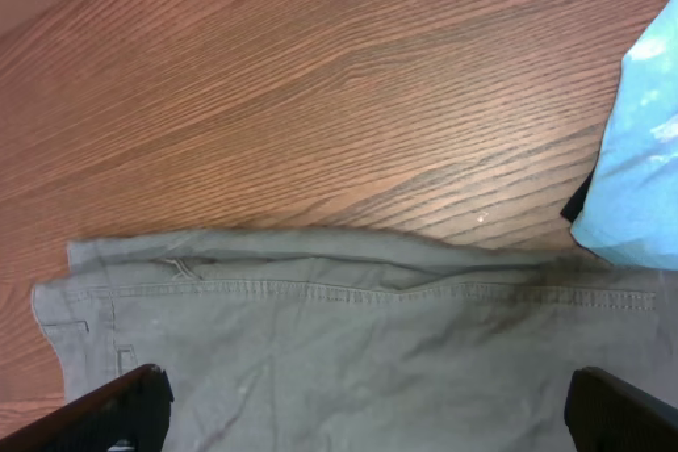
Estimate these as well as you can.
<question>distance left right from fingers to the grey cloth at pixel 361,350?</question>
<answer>Left by 0.2 inches.</answer>
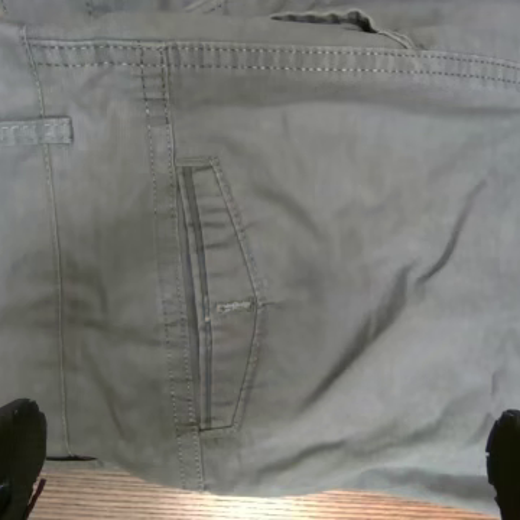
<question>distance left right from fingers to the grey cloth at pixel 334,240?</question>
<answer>Right by 1.3 inches.</answer>
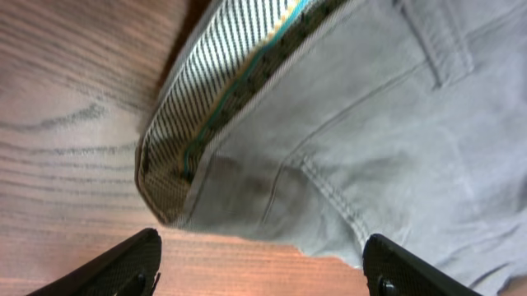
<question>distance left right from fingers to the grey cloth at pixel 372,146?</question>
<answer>Right by 2.6 inches.</answer>
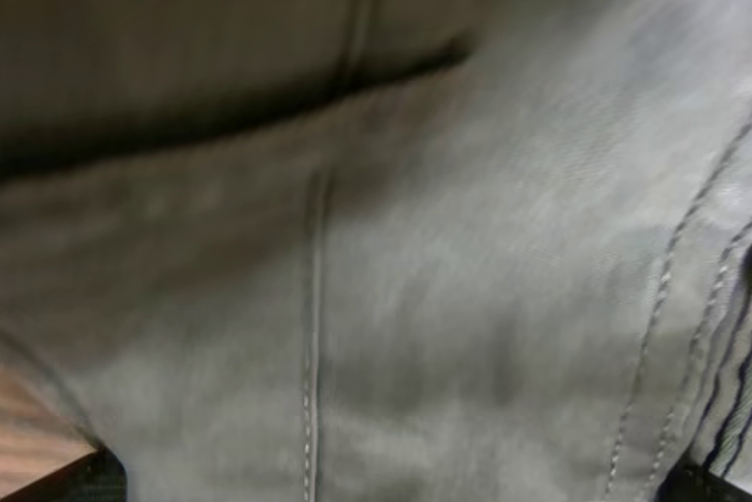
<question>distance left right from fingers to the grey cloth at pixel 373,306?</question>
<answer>Left by 0.1 inches.</answer>
